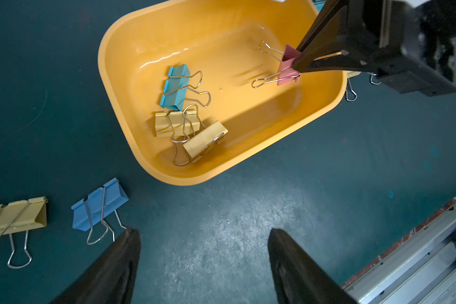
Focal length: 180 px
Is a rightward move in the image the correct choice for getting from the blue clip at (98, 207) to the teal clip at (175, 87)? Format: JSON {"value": "yes"}
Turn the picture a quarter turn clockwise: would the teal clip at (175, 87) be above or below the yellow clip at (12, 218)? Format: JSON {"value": "below"}
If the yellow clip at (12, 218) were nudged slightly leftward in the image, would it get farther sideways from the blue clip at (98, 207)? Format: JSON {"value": "yes"}
